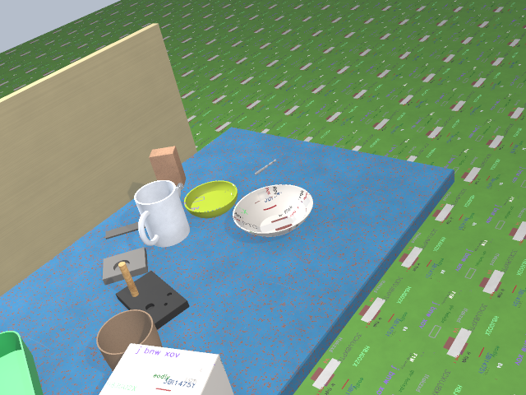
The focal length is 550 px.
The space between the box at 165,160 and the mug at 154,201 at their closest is 12.0 centimeters.
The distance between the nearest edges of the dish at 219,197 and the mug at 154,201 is 1.4 centimeters.
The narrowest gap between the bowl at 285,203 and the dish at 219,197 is 3.6 centimeters.
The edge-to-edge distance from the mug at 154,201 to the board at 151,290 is 5.1 centimeters.
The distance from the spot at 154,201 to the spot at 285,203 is 24.1 centimeters.
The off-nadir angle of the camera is 57°.
